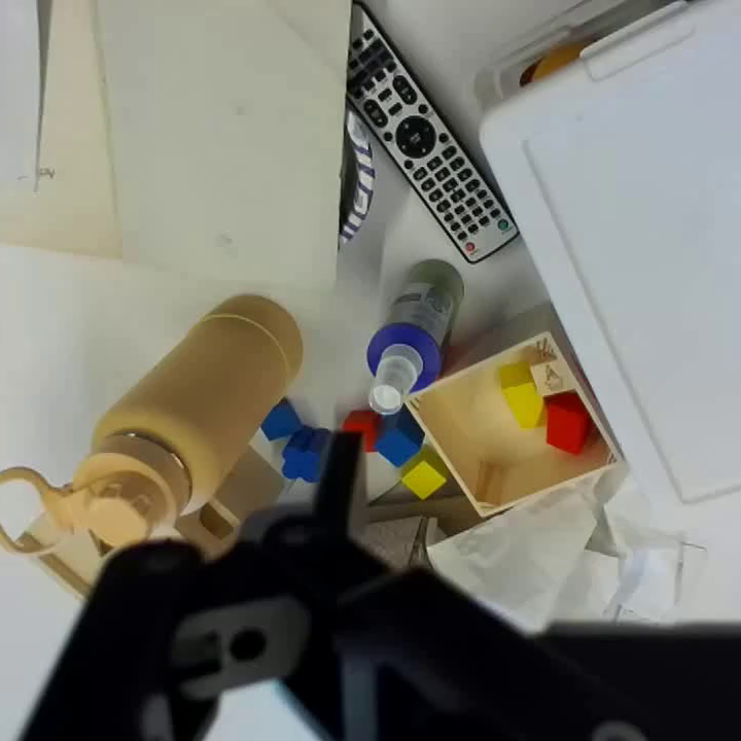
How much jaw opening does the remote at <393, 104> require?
47 mm
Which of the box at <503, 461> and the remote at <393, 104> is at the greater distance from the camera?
the box
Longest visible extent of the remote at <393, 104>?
182 mm
